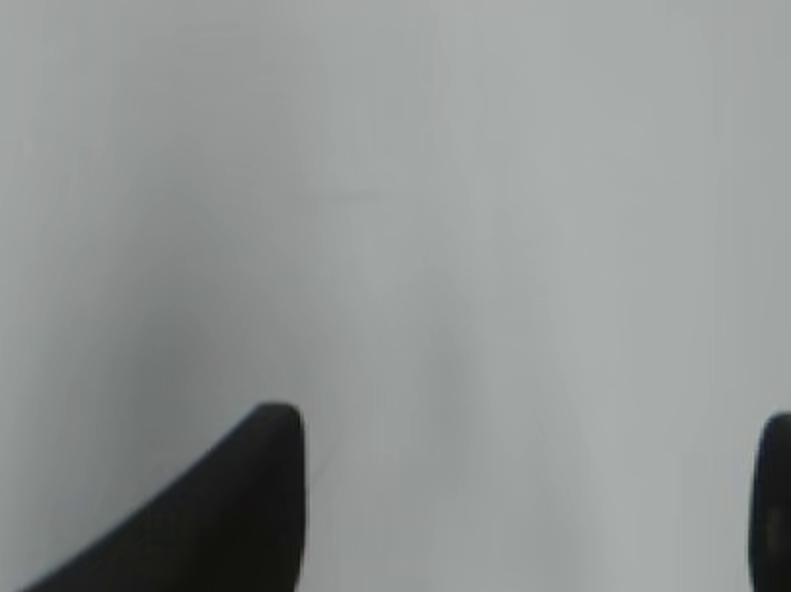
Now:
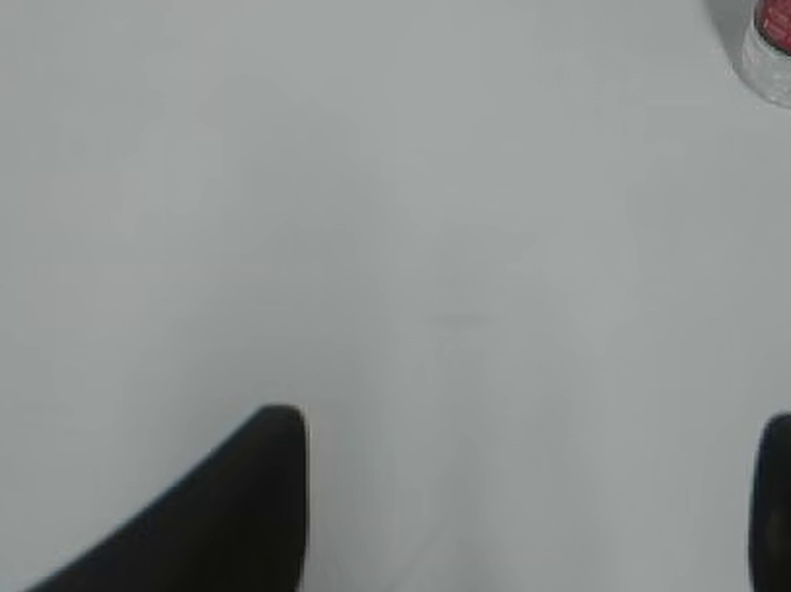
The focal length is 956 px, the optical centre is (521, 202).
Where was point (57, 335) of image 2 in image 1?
out of view
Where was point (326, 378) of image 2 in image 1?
[201, 281]
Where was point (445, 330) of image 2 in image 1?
[338, 211]
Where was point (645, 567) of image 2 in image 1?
[570, 477]
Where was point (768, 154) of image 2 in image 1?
out of view
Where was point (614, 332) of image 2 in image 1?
[535, 203]
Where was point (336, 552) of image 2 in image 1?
hidden
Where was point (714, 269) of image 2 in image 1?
[648, 118]
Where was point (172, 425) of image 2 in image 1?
[21, 349]
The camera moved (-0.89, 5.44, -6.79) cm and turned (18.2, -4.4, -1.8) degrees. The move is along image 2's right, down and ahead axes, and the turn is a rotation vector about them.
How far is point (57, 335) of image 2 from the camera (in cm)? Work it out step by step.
Match in image 1: out of view, so can't triangulate
Depth ≈ 37.6 cm
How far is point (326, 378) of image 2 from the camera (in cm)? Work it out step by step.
Match in image 1: (201, 281)
Lens distortion: small
With the camera's turn undone = (201, 281) rotated by (-18.2, 4.4, 1.8) degrees = (252, 590)
Shift in y = 590 - 378 = 212 px
Pixels from centre = 590 - 202 = 388 px
Depth = (focal length * move down - pixels from centre * move ahead) / shift = (956 * 5.44 - 388 * (-6.79)) / 212 = (5200.64 - (-2634.52)) / 212 = 7835.16 / 212 = 37.0 cm
